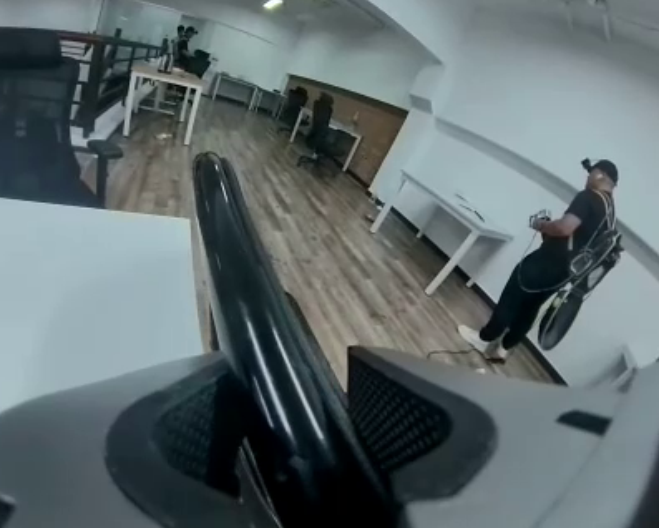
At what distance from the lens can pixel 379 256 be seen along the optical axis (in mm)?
2459

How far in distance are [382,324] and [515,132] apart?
2611 mm

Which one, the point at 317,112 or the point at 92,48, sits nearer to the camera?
the point at 92,48

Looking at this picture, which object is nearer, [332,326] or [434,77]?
[332,326]

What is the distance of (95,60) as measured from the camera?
115.3 cm

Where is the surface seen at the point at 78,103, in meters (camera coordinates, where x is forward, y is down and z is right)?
(1.342, -1.403, -2.291)

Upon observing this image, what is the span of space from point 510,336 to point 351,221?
1907mm

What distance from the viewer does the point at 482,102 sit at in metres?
2.495

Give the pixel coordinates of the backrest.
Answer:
(244,296)

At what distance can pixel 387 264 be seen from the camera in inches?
94.11

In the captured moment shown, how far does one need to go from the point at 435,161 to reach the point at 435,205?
2.005ft

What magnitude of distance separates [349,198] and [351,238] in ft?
3.866

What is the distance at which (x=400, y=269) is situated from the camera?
2.437 meters

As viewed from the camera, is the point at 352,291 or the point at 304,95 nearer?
the point at 352,291

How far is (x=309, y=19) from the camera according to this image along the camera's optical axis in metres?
4.485

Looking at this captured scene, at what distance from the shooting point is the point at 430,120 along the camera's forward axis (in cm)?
302.8

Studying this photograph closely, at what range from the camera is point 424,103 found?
9.732ft

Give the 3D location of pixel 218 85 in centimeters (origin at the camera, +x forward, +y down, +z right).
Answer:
(481.3, -434.7, -268.0)
